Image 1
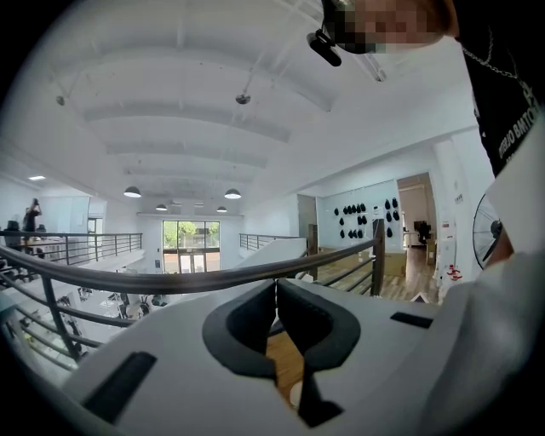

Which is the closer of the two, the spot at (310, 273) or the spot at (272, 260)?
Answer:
In the depth comparison of the spot at (310, 273) and the spot at (272, 260), the closer one is the spot at (272, 260).
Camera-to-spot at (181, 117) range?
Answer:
The spot at (181, 117) is at a depth of 2.03 meters.
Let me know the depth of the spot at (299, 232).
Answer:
The spot at (299, 232) lies at roughly 3.94 meters from the camera.
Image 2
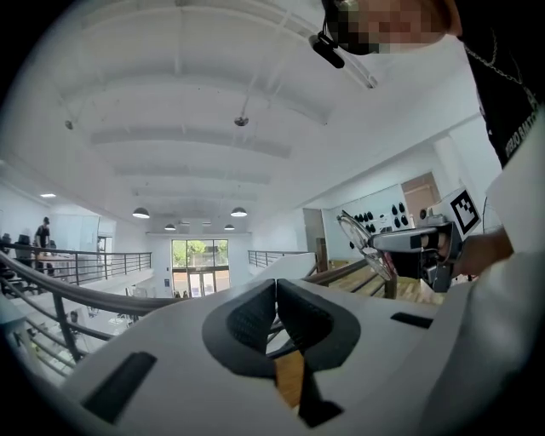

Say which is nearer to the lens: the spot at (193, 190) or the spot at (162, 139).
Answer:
Between the spot at (193, 190) and the spot at (162, 139), the lens is nearest to the spot at (162, 139).
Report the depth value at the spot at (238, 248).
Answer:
Seen from the camera, the spot at (238, 248) lies at a depth of 6.71 meters.
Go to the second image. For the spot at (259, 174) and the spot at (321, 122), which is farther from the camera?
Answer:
Comparing the spot at (321, 122) and the spot at (259, 174), the more distant object is the spot at (259, 174).
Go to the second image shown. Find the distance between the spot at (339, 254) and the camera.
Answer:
The range from the camera to the spot at (339, 254) is 4.10 meters.
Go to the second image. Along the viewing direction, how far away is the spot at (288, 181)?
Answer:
The spot at (288, 181) appears at a camera distance of 3.70 meters.
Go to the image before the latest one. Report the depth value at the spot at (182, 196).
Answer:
Seen from the camera, the spot at (182, 196) lies at a depth of 5.39 meters.
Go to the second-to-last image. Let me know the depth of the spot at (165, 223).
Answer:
The spot at (165, 223) appears at a camera distance of 5.62 meters.
